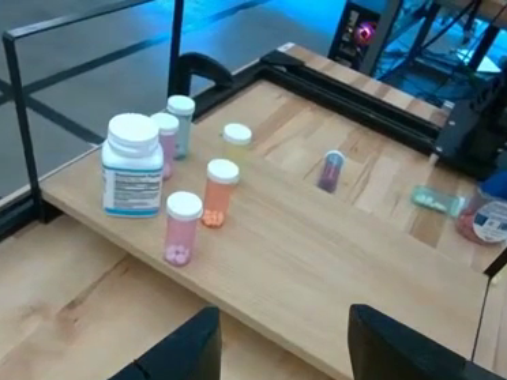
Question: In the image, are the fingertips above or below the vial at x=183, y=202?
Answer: below

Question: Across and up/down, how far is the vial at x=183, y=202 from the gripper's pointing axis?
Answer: 2 in left, 1 in down

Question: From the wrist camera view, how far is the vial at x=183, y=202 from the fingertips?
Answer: about 9 in

